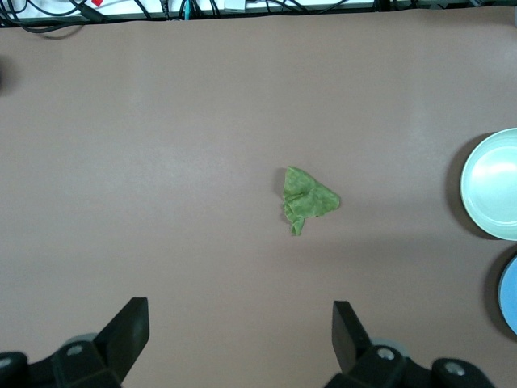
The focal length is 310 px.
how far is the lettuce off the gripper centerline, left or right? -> Looks like 0.092 meters to the right.
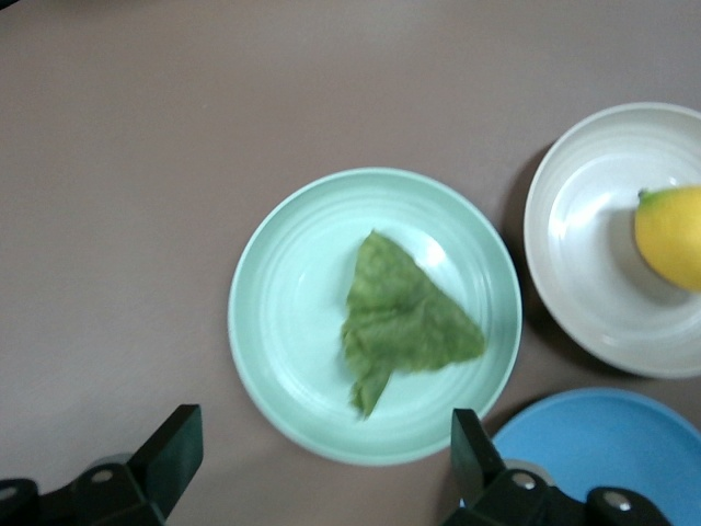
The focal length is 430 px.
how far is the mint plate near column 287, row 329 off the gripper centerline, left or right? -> Looks like 0.037 meters to the left.
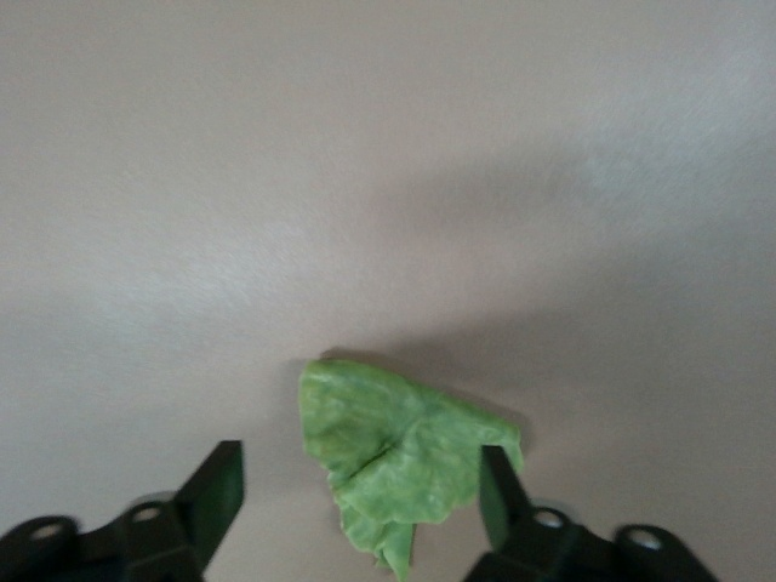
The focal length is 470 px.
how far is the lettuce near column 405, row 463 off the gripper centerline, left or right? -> Looks like 0.017 meters to the right.
